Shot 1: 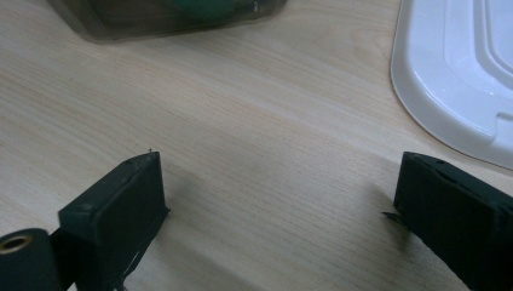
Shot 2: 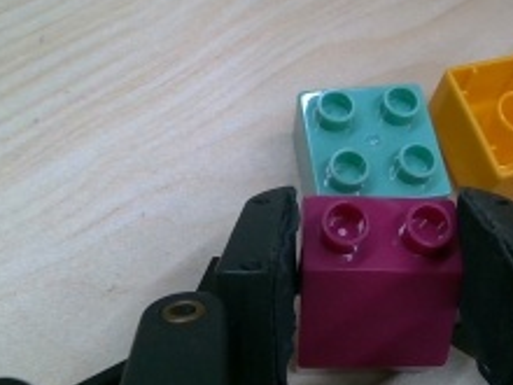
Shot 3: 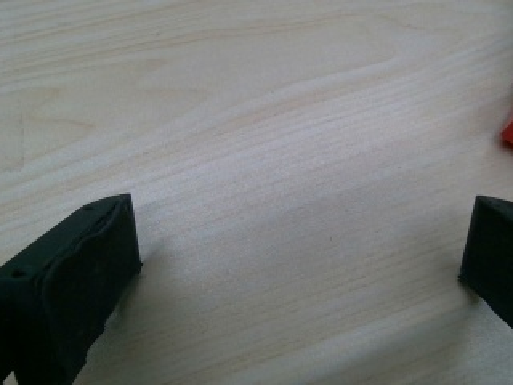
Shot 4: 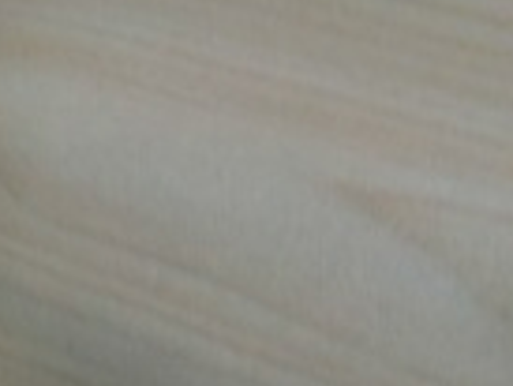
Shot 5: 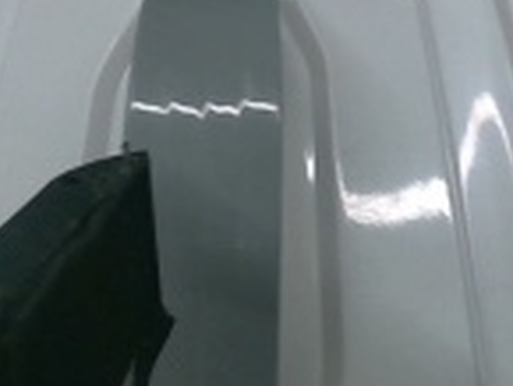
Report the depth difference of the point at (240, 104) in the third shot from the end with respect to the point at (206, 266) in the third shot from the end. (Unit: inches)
Roughly 1.0 inches.

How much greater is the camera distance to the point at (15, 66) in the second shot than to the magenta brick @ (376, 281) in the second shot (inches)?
I'd say 2.7 inches.

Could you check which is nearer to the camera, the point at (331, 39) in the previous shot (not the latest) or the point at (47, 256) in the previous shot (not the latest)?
Should be the point at (47, 256) in the previous shot (not the latest).

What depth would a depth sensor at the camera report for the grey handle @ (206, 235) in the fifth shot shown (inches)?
4.8 inches.

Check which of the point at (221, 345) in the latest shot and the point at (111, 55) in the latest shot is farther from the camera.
I think the point at (111, 55) in the latest shot.

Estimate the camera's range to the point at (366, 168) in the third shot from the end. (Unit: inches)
4.4 inches, roughly.

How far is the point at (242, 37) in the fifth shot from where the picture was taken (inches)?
Somewhere near 5.4 inches.

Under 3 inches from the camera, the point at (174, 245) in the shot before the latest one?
No

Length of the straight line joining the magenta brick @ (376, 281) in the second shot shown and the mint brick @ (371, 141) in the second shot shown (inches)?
1.7 inches

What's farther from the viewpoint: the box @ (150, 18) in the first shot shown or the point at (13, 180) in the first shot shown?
The box @ (150, 18) in the first shot shown is more distant.

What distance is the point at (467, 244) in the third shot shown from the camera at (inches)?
The depth is 3.2 inches.

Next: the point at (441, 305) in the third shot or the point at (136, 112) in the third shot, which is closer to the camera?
That would be the point at (441, 305) in the third shot.

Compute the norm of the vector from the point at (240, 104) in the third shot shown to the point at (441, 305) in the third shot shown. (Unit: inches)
Roughly 3.5 inches.

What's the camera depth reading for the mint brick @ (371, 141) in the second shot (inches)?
Roughly 4.6 inches from the viewpoint.

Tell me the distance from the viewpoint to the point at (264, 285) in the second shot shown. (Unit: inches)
2.9 inches or so.

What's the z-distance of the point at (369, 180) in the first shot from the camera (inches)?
Its depth is about 4.1 inches.

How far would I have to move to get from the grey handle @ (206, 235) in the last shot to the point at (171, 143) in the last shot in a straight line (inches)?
Roughly 0.7 inches.

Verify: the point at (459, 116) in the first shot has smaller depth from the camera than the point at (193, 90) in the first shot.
Yes

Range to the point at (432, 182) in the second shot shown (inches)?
About 4.2 inches from the camera.

